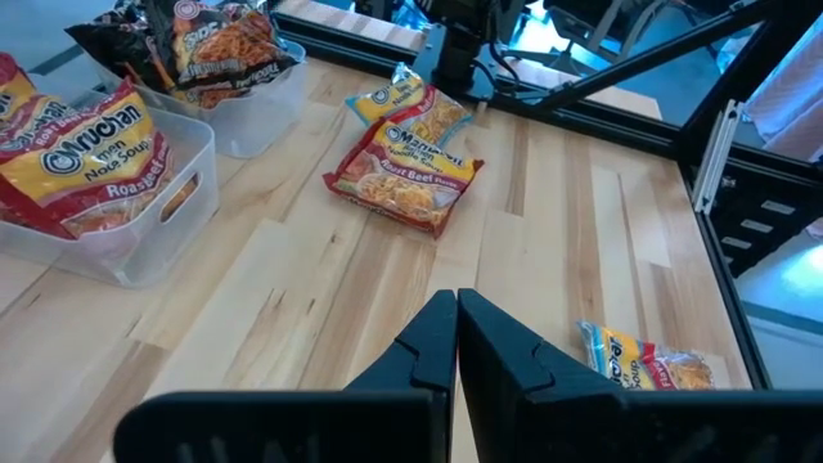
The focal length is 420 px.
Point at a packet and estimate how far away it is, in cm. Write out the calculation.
Pixel: (650, 367)
Edges: (586, 349), (714, 385)
Apparent size = √((714 - 586)² + (385 - 349)²) = 133 px
Physical size ≈ 10.7 cm
Distance from the camera = focal length · physical size / apparent size = 420 · 10.7 / 133 = 33.8 cm
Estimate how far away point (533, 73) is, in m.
0.726
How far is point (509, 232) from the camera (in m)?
0.467
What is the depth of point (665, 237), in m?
0.511
